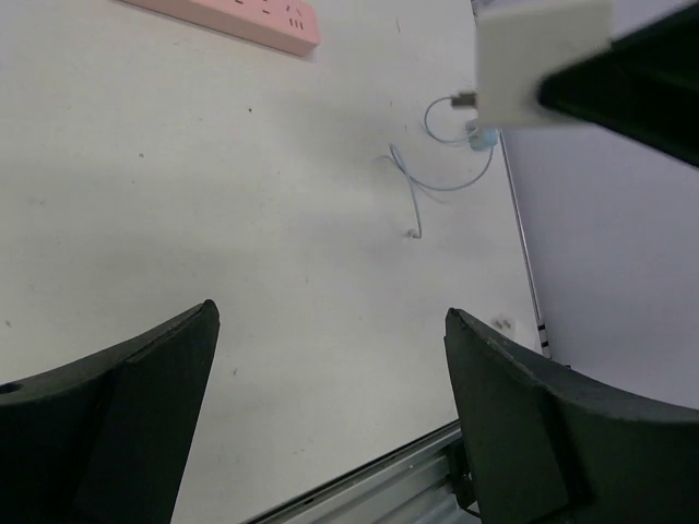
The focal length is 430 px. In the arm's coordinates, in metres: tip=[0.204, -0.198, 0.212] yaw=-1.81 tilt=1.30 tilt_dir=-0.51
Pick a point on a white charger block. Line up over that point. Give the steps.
White charger block: pixel (530, 40)
Where the gripper would land: (134, 353)
Error right in the picture ~ 0.064 m
Error up in the picture ~ 0.126 m
Picture right, in the arm's axes = (cos(yaw), sin(yaw)) = (cos(-1.81), sin(-1.81)) = (-0.237, -0.972)
Picture up, in the arm's axes = (-sin(yaw), cos(yaw)) = (0.972, -0.237)
Move = error right * picture right + error up * picture up = 0.064 * (-0.237, -0.972) + 0.126 * (0.972, -0.237) = (0.107, -0.092) m
Target = tip + move = (0.204, -0.198) + (0.107, -0.092) = (0.311, -0.290) m
Length of the move = sqrt(0.107**2 + (-0.092)**2) = 0.141 m
Lined up before the move (within 0.02 m)? 0.141 >= 0.02, so no
